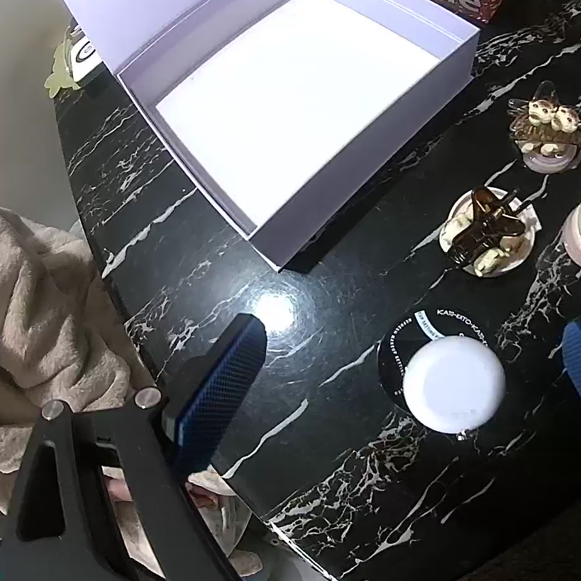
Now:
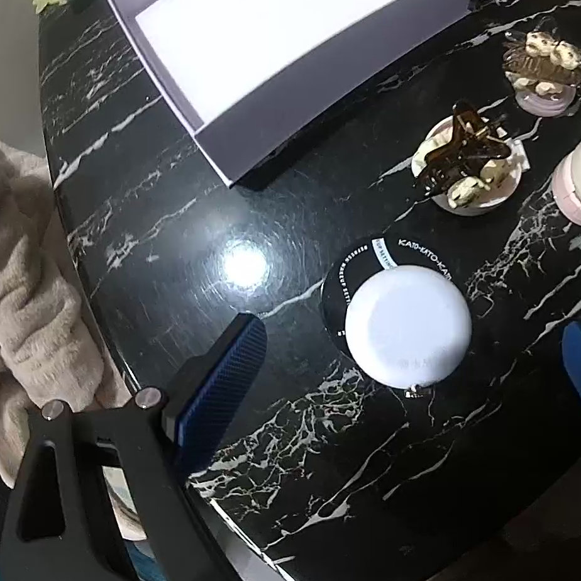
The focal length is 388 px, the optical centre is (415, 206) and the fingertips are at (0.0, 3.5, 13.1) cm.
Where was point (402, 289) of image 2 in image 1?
[449, 356]
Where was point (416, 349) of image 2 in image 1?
[463, 403]
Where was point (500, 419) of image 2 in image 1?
[536, 444]
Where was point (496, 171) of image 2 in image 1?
[513, 242]
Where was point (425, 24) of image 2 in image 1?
[435, 101]
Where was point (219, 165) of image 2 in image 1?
[267, 255]
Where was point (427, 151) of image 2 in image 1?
[453, 233]
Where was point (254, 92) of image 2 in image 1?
[296, 195]
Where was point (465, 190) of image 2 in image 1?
[489, 261]
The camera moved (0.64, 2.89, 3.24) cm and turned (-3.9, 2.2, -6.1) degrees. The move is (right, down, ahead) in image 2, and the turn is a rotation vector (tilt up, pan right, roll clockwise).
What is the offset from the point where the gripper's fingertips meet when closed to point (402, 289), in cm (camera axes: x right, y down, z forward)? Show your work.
Same point in image 1: (449, 356)
Lens distortion: too large to triangulate
Depth ≈ 14.5 cm
Right of the camera = (x - centre x) * depth / focal length = (402 - 415) * 14.5 / 388 = -0.5 cm
Down from the camera = (y - centre y) * depth / focal length = (289 - 206) * 14.5 / 388 = 3.1 cm
From the fingertips = (right, down, depth) - fingertips = (-0.5, 3.1, 14.5) - (0.0, 3.5, 13.1) = (-0.5, -0.4, 1.4) cm
Between the fingers? maybe
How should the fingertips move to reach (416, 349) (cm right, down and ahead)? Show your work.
Same point in image 1: (463, 403)
Lens distortion: too large to triangulate
Depth ≈ 13.7 cm
Right of the camera ≈ 0.0 cm
Down from the camera ≈ 5.3 cm
From the fingertips = (right, down, depth) - fingertips = (0.0, 5.3, 13.7) - (0.0, 3.5, 13.1) = (0.0, 1.8, 0.6) cm
Between the fingers? no
